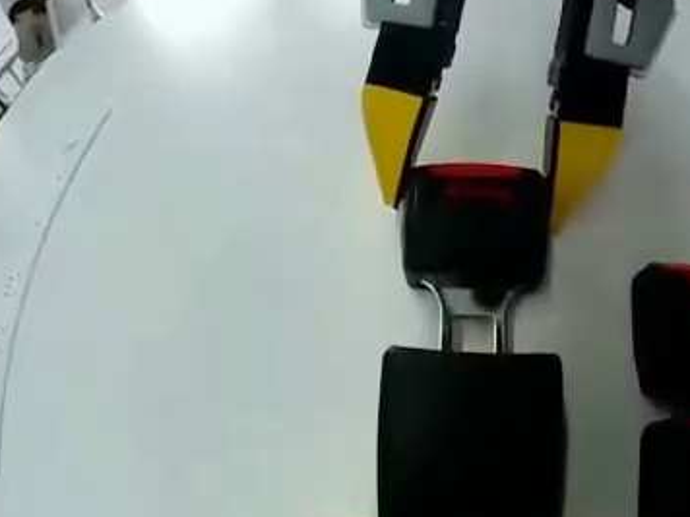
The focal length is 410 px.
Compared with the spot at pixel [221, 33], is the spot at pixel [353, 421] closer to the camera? yes
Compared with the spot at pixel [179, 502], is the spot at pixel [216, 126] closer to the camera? no
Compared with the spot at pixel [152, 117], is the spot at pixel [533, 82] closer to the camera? yes
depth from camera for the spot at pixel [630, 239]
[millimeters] 130 millimeters
